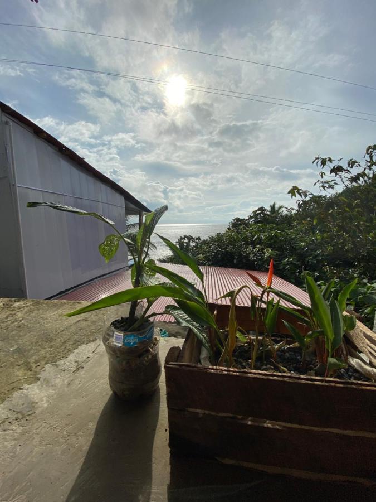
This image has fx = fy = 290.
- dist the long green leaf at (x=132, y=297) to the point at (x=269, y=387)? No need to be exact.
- ~0.41 m
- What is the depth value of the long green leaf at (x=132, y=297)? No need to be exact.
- ~0.73 m
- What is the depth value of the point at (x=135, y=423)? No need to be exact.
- ~0.94 m
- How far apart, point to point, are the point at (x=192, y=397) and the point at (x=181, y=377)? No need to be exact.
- ~0.06 m
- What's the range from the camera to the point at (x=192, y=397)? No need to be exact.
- ~0.77 m
